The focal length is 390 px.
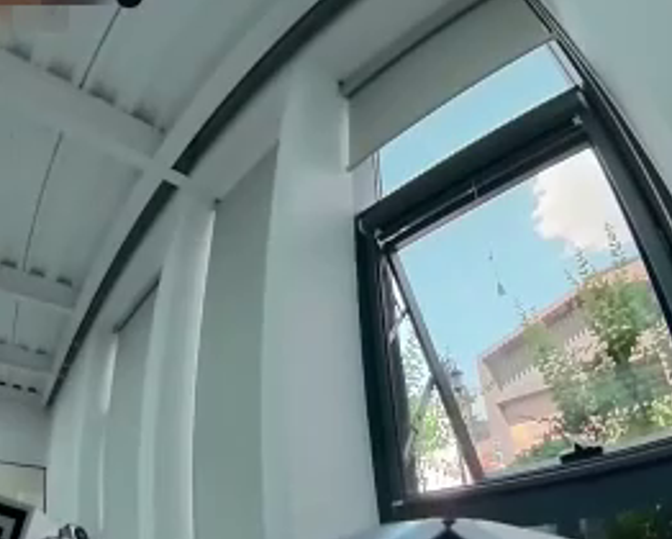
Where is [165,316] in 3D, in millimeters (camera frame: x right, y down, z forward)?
(-663, 166, 1520)

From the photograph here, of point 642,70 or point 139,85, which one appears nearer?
point 642,70

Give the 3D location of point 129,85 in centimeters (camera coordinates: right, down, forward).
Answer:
(-94.2, -82.0, 171.2)

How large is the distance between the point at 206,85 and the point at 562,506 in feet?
5.805

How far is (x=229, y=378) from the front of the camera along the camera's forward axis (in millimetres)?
1224

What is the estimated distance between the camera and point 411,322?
1.039 m

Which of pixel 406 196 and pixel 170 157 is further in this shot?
pixel 170 157

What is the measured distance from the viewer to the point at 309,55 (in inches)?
53.60

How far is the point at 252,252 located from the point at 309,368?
27.32 inches

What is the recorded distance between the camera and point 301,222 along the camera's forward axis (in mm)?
991

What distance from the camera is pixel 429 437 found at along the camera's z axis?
34.53 inches

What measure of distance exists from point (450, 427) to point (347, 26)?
1.300 metres

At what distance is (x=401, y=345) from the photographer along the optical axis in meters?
1.020

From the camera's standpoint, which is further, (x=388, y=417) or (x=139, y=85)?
(x=139, y=85)

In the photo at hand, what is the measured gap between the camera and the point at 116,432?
2.284 metres

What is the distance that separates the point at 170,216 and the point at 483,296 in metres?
1.668

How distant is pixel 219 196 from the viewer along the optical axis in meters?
1.876

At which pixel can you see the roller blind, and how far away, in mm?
[442, 75], 1052 mm
